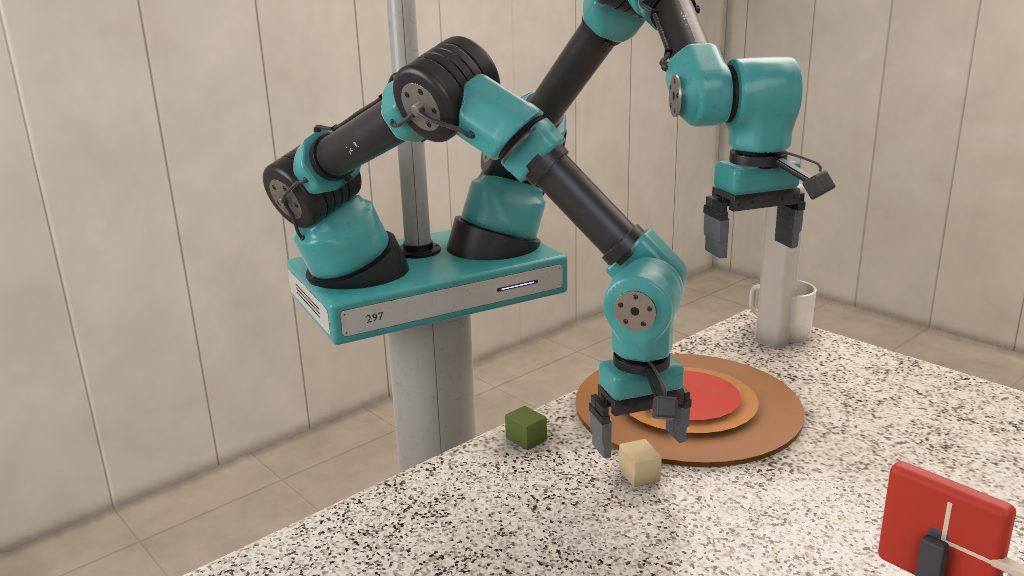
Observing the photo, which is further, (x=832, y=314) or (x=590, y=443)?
(x=832, y=314)

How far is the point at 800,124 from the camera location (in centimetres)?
348.8

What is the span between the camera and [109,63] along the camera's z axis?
2063 millimetres

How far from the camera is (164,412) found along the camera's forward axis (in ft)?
7.806

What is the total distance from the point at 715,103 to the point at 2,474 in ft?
6.526

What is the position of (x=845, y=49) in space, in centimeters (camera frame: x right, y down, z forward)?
(126.1, -90.2, 326.8)

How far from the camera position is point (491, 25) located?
9.184 ft

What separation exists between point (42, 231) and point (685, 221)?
2552 mm

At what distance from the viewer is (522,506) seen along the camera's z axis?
1091mm

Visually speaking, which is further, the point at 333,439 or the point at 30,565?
the point at 333,439

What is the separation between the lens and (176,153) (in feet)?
7.295

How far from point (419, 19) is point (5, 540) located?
1811 millimetres

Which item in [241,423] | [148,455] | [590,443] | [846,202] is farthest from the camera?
[846,202]

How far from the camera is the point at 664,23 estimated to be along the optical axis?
1.135 meters

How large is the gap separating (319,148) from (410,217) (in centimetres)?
31.3

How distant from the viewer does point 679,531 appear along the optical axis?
1.035m

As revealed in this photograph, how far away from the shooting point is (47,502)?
7.304 feet

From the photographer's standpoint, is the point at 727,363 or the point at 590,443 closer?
the point at 590,443

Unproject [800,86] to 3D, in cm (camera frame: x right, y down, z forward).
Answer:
(33.7, -23.5, 101.0)

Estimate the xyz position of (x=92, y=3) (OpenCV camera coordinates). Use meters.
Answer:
(-0.974, -0.661, 2.007)

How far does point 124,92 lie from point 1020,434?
200.0cm

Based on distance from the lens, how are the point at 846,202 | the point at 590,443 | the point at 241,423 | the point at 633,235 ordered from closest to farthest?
the point at 633,235, the point at 590,443, the point at 241,423, the point at 846,202

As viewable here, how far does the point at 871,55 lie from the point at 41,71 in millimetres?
2726
